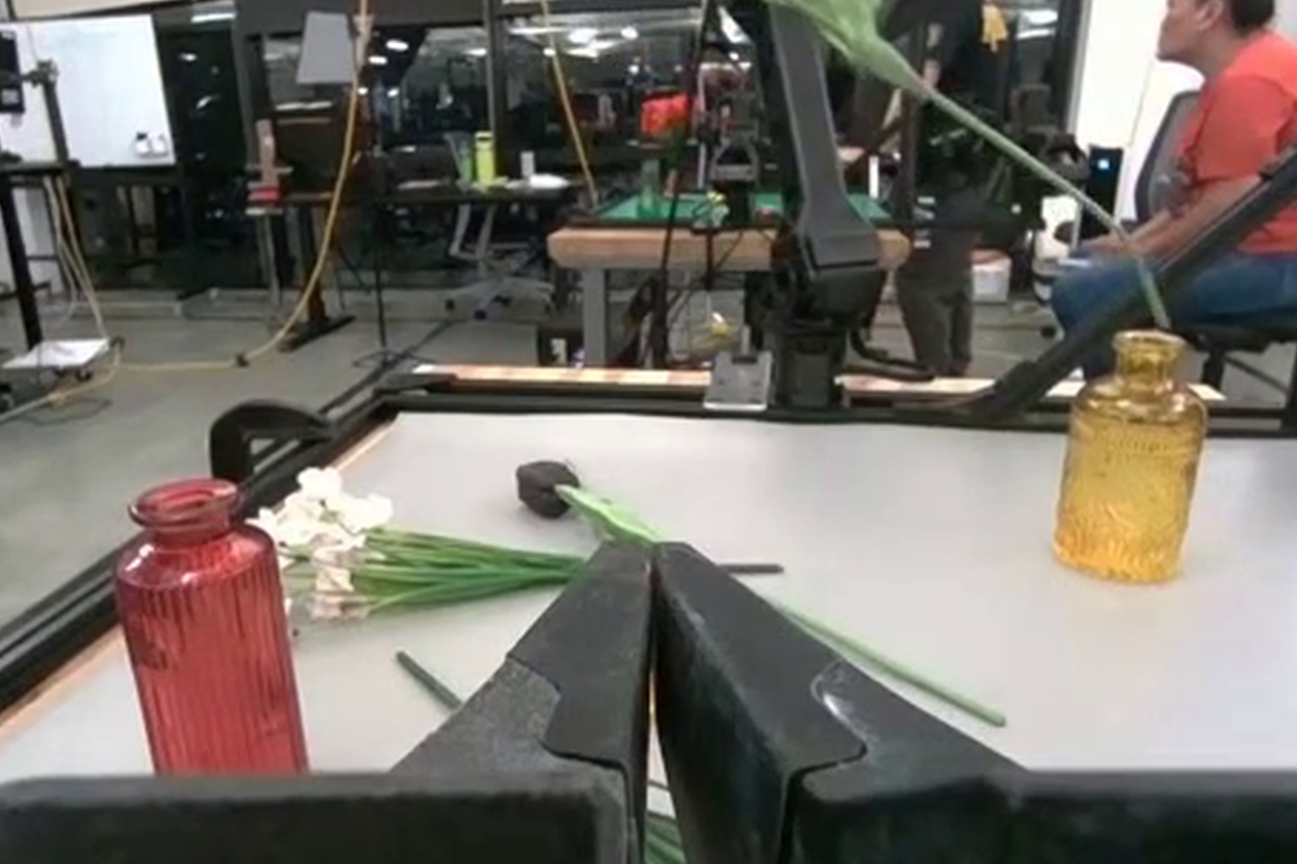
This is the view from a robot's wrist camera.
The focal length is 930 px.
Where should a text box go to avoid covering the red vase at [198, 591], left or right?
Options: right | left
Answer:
right
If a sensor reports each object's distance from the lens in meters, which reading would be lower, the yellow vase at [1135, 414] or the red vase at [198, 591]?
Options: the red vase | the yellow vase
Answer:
the red vase
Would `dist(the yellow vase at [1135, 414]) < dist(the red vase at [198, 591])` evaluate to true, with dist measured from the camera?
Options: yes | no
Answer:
no
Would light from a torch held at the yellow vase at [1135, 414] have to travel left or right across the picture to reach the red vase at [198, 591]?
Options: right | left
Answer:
left
